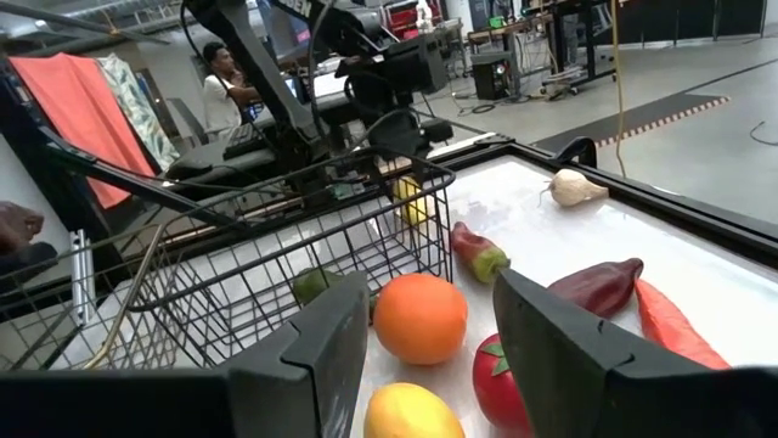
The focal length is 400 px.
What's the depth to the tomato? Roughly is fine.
23 centimeters
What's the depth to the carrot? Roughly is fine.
27 centimeters
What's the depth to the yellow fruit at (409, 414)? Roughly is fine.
23 centimeters
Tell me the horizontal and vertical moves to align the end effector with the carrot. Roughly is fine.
right: 18 centimeters; down: 11 centimeters
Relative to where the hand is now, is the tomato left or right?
right
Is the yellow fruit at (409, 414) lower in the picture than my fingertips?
yes
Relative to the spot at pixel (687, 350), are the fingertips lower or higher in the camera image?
higher
